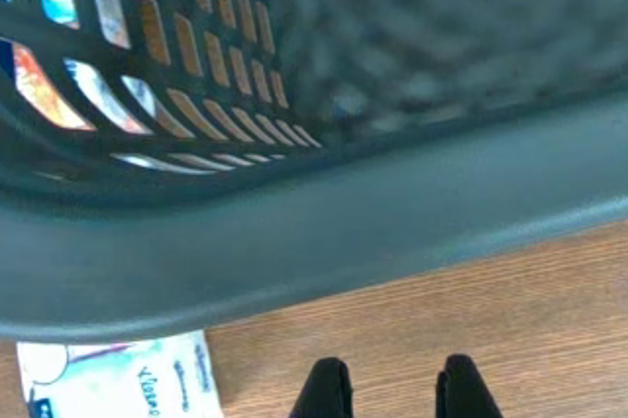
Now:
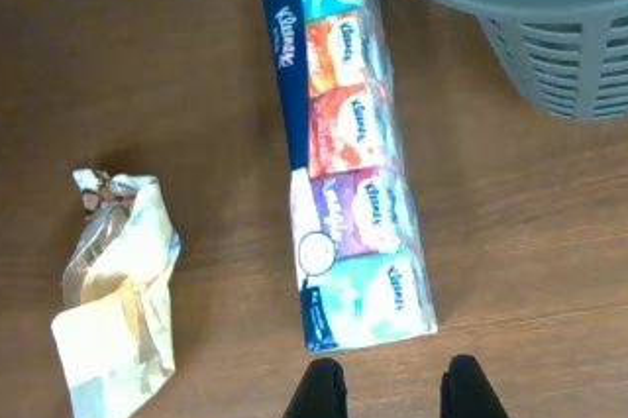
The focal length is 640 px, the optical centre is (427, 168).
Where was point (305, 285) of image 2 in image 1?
[32, 397]
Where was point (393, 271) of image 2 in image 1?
[145, 374]
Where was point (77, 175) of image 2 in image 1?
out of view
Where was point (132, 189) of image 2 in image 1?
out of view
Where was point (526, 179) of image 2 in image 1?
hidden
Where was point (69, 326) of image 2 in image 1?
out of view
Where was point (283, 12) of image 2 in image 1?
out of view
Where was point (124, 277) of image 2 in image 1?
out of view
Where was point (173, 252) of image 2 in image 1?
out of view
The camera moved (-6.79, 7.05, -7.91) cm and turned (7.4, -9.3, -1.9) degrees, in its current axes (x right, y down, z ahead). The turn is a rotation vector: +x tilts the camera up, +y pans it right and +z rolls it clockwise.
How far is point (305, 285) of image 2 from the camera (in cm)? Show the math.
Match in image 1: (32, 397)
Lens distortion: small
Without the rotation = (32, 397) rotated by (-7.4, 9.3, 1.9) degrees = (139, 460)
Disparity in y = 460 - 285 = 175 px
Pixels from centre = 460 - 168 = 292 px
Depth = (focal length * move down - pixels from centre * move ahead) / disparity = (640 * 7.05 - 292 * (-7.91)) / 175 = (4512 - (-2309.72)) / 175 = 6821.72 / 175 = 39.0 cm
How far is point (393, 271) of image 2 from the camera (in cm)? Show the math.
Match in image 1: (145, 374)
Lens distortion: small
Without the rotation = (145, 374) rotated by (-7.4, 9.3, 1.9) degrees = (244, 447)
Disparity in y = 447 - 271 = 176 px
Pixels from centre = 447 - 168 = 279 px
Depth = (focal length * move down - pixels from centre * move ahead) / disparity = (640 * 7.05 - 279 * (-7.91)) / 176 = (4512 - (-2206.89)) / 176 = 6718.89 / 176 = 38.2 cm
